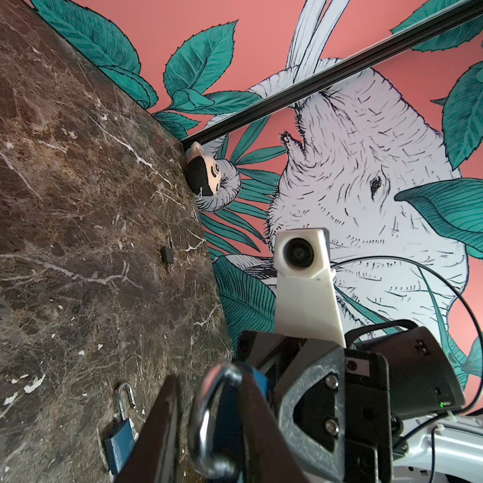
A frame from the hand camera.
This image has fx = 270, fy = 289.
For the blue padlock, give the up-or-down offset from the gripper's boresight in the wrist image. It's 24.5 centimetres down.
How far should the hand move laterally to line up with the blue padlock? 9.9 centimetres left, approximately.
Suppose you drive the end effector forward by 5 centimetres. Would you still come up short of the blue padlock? yep
